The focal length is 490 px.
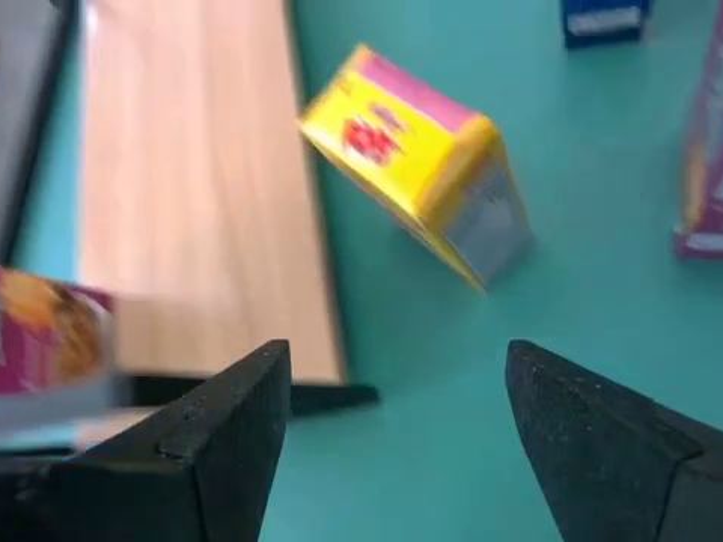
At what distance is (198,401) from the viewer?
0.244 feet

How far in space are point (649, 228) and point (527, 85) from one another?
4.30 inches

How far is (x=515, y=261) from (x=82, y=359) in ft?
0.851

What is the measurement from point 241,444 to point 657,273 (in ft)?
0.752

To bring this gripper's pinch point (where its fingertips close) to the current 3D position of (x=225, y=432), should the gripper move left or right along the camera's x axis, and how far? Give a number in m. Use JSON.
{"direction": "left", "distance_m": 0.028}

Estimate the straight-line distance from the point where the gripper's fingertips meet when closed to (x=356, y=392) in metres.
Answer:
0.145

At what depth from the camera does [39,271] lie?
425mm

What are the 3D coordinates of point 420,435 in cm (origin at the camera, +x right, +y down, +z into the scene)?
(3.2, 8.8, 25.9)

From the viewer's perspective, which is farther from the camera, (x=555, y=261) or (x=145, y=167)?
(x=145, y=167)

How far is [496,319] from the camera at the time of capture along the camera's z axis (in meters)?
0.260

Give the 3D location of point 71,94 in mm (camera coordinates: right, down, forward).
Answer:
(-284, -173, 472)

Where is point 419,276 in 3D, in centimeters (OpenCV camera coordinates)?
(3.3, 0.3, 28.4)

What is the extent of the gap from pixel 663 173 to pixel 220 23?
0.303 meters

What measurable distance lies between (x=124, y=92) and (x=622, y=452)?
0.414m

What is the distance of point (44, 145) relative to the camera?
47.0 centimetres

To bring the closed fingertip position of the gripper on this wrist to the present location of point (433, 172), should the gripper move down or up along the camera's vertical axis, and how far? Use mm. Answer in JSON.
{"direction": "up", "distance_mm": 53}

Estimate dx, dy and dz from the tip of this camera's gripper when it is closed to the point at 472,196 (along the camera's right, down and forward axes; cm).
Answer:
(3.2, -4.8, 7.2)

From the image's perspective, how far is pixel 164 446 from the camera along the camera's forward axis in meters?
0.061

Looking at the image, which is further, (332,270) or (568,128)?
(332,270)

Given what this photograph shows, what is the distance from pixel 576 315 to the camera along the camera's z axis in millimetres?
245

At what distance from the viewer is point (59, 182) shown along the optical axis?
0.445m

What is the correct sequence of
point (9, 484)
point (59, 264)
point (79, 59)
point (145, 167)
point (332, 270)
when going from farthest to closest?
point (79, 59) → point (59, 264) → point (145, 167) → point (332, 270) → point (9, 484)

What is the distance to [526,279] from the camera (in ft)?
0.850

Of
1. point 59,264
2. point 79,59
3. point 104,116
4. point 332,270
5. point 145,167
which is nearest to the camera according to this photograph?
point 332,270

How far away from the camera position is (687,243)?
20.9 centimetres

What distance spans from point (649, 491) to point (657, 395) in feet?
0.623

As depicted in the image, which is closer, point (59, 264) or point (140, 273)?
point (140, 273)
